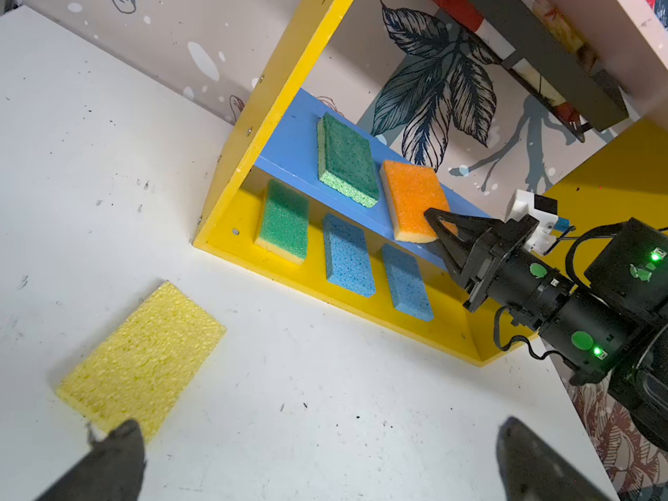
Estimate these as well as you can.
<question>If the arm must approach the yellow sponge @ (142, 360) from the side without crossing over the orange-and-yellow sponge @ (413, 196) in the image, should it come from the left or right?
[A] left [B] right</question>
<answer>A</answer>
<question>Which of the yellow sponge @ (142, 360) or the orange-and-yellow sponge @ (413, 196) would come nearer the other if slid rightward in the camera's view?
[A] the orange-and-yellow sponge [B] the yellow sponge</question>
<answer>B</answer>
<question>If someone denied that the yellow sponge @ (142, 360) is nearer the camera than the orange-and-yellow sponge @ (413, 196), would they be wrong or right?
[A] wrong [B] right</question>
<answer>A</answer>
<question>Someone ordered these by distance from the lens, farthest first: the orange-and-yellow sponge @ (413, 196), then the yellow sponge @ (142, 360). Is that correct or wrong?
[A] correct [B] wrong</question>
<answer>A</answer>
